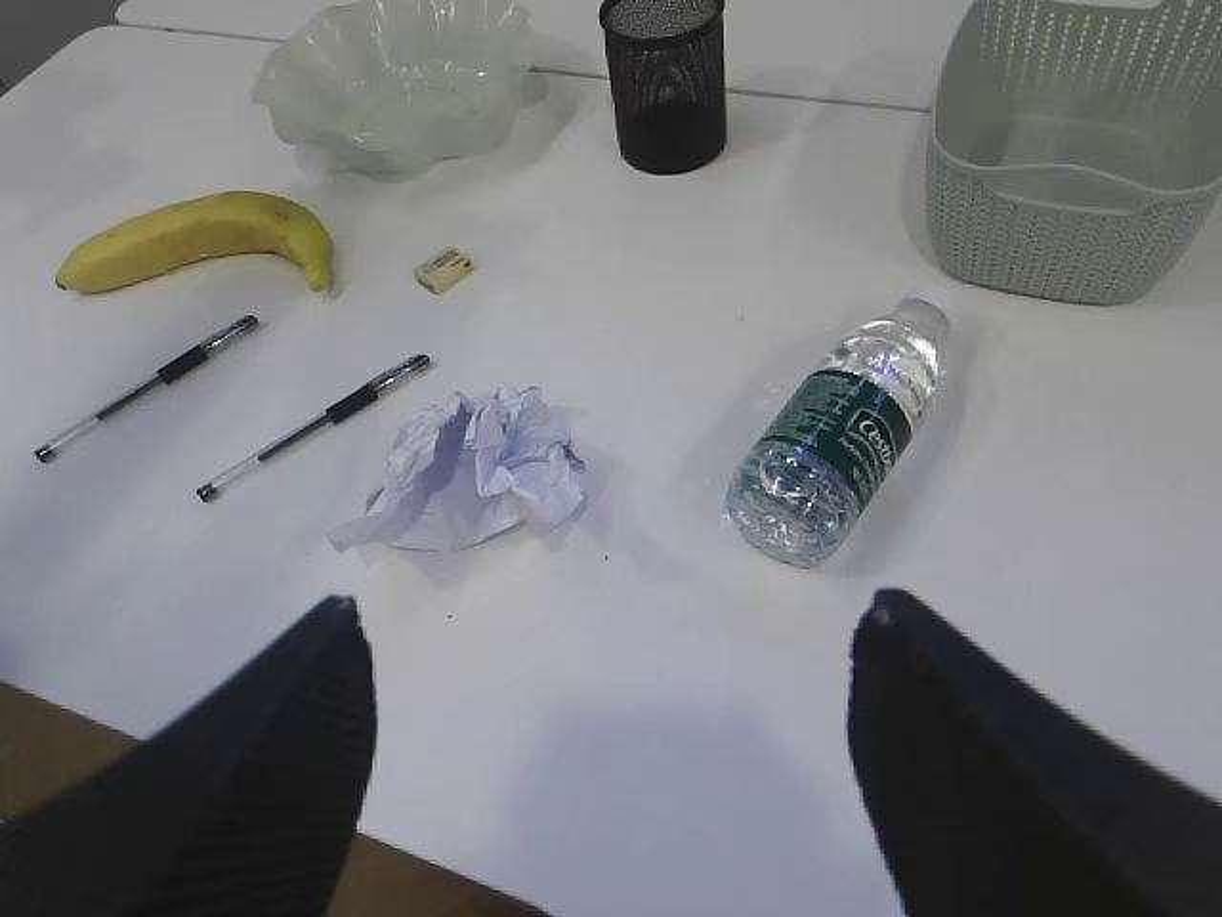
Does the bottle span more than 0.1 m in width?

no

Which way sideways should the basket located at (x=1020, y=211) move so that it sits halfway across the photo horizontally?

left

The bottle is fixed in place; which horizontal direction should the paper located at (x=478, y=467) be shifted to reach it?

right

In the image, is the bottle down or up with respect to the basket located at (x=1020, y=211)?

down

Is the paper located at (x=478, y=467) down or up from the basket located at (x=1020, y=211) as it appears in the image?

down

